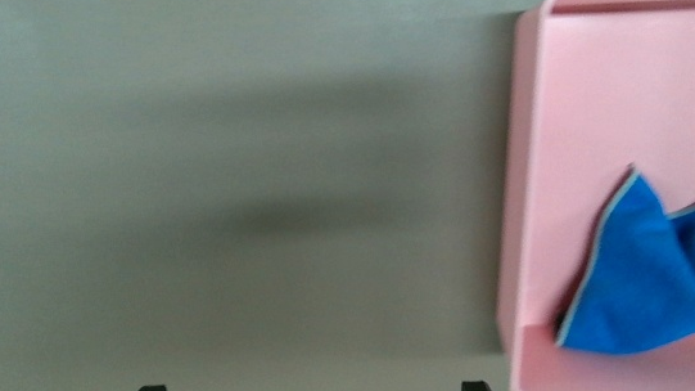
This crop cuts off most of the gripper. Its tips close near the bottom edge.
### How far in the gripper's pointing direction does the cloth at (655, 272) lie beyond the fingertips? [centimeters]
Approx. 24.5 cm.

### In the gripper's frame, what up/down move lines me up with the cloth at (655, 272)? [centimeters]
Down by 2.2 cm.

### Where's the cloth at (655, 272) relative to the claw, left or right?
Right.

